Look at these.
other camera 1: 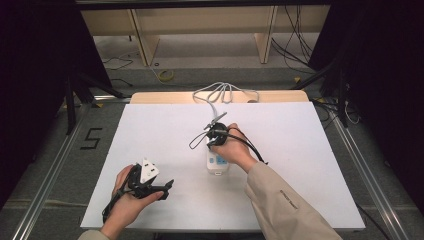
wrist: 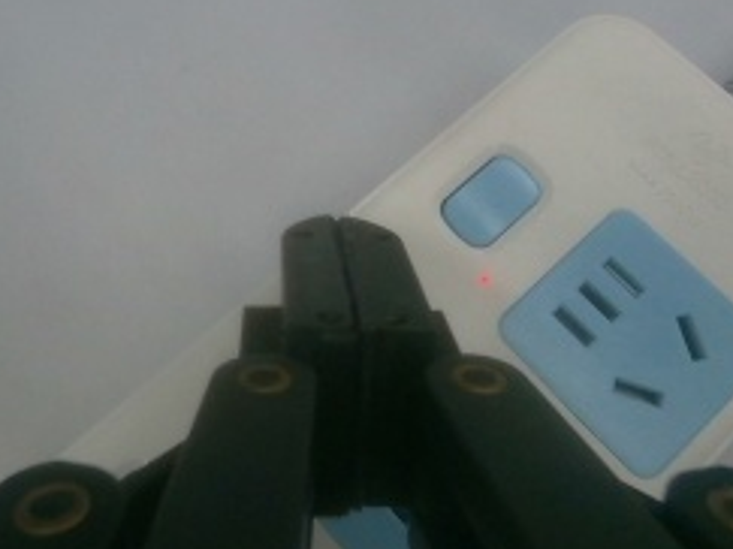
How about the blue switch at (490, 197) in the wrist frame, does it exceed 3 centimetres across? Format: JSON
{"answer": false}
